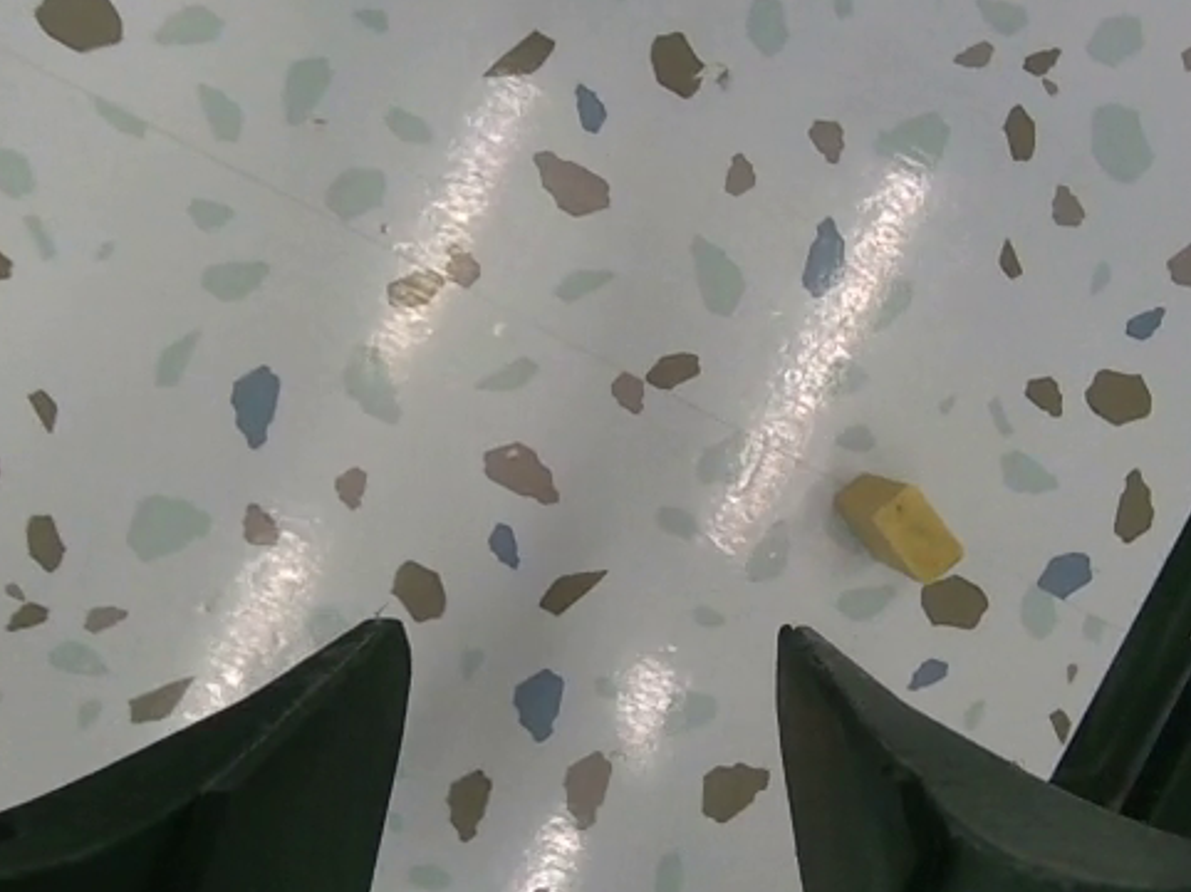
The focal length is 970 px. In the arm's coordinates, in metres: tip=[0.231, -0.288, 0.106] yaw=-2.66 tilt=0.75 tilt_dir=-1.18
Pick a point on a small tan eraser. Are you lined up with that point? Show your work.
Small tan eraser: at (892, 521)
Where the gripper would land if lowered vertically: (572, 540)
Error right in the image ≈ 0.073 m
Error up in the image ≈ 0.008 m
Image right, in the arm's axes = (cos(yaw), sin(yaw)) = (cos(-2.66), sin(-2.66)) = (-0.886, -0.463)
Image up, in the arm's axes = (-sin(yaw), cos(yaw)) = (0.463, -0.886)
Move = error right · image right + error up · image up = 0.073 · (-0.886, -0.463) + 0.008 · (0.463, -0.886) = (-0.061, -0.041) m
Goal = tip + move = (0.231, -0.288) + (-0.061, -0.041) = (0.170, -0.329) m
Distance to move = √((-0.061)² + (-0.041)²) = 0.073 m
Lined up (within 0.02 m)? 0.073 ≥ 0.02, so no
